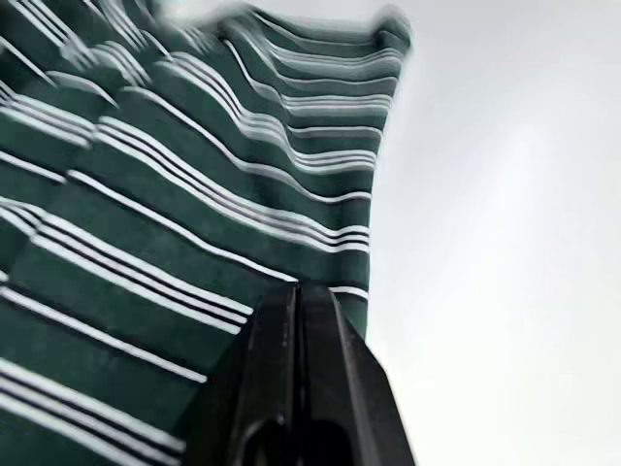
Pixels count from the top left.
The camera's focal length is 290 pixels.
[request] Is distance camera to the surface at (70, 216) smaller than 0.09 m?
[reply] no
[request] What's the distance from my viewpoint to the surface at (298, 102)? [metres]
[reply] 0.177
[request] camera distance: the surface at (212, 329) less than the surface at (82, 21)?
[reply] yes
